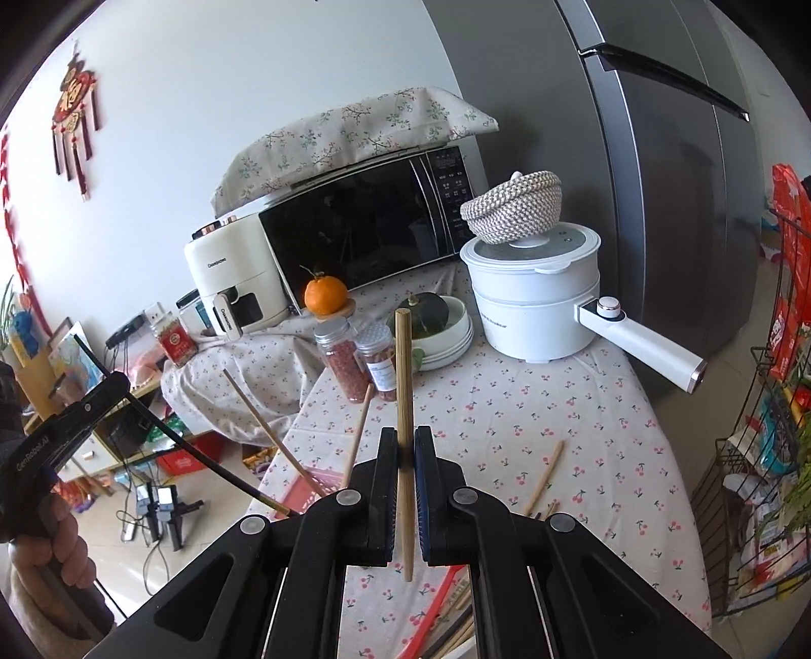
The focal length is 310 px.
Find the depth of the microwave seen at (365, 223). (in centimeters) About 60 cm.
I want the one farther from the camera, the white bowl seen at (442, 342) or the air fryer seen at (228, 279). The air fryer.
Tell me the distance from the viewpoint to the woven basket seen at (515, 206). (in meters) About 0.38 m.
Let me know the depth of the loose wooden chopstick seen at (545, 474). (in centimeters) About 32 cm.
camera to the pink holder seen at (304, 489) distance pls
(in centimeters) About 31 cm.
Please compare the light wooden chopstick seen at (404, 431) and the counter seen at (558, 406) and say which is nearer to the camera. The light wooden chopstick.
